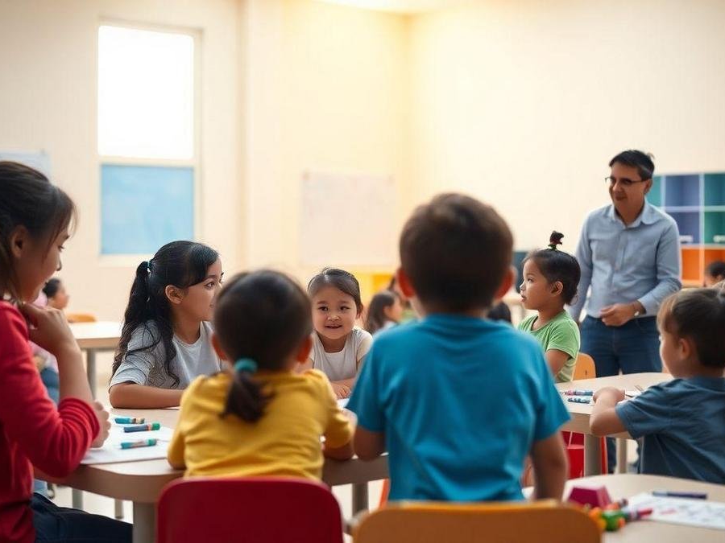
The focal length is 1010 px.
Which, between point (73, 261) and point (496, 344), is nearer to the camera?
point (496, 344)

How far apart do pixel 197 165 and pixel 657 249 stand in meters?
5.75

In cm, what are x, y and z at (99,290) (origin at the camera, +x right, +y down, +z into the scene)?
(-228, 16, 875)

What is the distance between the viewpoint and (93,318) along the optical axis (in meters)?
6.17

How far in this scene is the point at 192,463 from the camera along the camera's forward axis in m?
1.70

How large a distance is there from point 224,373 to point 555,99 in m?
8.10

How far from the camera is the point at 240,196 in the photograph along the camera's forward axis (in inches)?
381

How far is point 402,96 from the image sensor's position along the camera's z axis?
10.8 metres

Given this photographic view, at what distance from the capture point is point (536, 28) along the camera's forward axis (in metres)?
9.59

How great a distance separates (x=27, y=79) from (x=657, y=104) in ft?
17.4

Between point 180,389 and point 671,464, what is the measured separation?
1.27 metres

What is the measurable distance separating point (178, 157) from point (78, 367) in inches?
299

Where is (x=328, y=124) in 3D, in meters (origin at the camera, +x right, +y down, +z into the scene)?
(-0.35, -1.49, 10.18)

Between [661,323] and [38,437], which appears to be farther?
[661,323]

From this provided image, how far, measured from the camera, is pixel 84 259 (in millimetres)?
8674

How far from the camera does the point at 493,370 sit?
1583mm

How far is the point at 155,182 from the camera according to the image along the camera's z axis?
921 cm

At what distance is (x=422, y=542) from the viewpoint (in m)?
1.33

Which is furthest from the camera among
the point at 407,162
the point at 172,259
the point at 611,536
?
the point at 407,162

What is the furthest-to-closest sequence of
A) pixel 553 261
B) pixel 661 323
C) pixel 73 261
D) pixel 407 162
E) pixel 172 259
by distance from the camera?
1. pixel 407 162
2. pixel 73 261
3. pixel 553 261
4. pixel 172 259
5. pixel 661 323

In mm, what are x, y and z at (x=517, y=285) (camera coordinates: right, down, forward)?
(1415, 125, 9153)

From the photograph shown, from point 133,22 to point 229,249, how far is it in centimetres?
224

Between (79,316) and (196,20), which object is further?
(196,20)
